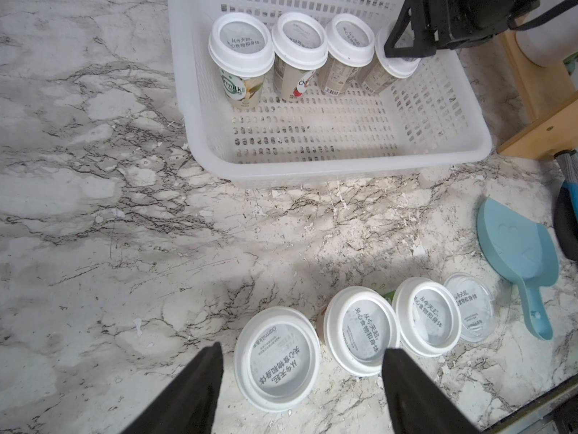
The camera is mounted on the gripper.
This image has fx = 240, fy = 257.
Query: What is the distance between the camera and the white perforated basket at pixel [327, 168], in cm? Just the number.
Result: 21.9
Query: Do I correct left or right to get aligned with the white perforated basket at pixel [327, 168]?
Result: right
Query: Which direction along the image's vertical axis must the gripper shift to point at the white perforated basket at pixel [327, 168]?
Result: up
